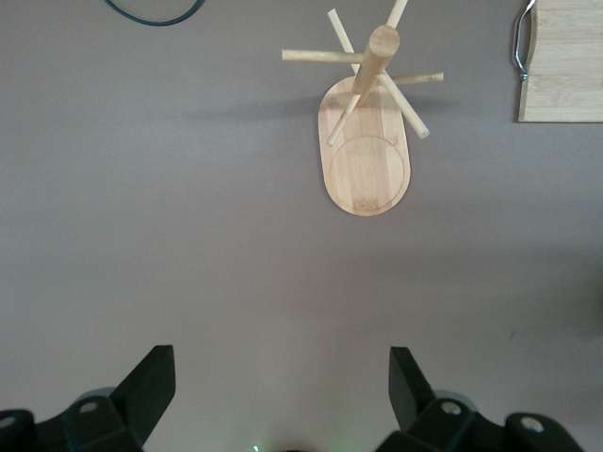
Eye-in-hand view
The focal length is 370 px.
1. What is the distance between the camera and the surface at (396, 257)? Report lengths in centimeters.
61.6 cm or so.
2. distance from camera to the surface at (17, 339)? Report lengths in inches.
Roughly 26.7 in.
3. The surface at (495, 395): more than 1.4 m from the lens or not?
no
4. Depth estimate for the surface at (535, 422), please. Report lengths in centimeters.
Maybe 9.6 cm.
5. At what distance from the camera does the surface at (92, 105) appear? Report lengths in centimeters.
Close to 59.5 cm.
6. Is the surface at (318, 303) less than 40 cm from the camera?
no
